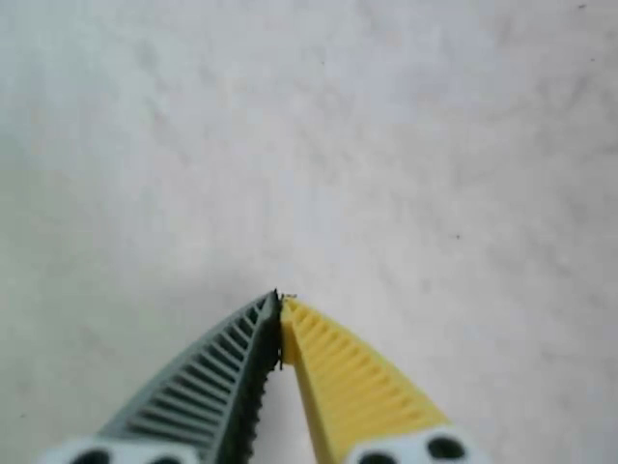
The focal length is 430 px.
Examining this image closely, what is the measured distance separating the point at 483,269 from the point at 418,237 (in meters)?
0.023

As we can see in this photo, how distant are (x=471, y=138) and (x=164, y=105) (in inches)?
4.37

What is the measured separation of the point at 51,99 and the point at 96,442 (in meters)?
0.137

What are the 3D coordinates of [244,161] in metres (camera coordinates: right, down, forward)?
(-0.024, -0.026, 0.155)

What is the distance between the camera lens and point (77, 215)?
156mm

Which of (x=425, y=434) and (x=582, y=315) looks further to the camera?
(x=582, y=315)

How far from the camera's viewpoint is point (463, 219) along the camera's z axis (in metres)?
0.146

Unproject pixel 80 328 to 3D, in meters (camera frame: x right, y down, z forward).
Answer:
(-0.078, 0.032, 0.148)

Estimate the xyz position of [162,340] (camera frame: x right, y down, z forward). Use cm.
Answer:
(-4.9, 3.5, 14.6)

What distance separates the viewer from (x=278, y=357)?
12.3 cm

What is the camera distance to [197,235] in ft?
0.497

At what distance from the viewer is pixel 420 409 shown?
85mm

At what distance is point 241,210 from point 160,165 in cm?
3.4

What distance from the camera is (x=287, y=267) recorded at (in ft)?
0.484

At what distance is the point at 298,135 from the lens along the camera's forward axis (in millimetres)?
156

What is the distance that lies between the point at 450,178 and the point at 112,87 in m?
0.128

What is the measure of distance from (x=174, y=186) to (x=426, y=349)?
102mm

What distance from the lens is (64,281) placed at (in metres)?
0.151

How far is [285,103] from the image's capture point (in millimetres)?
158
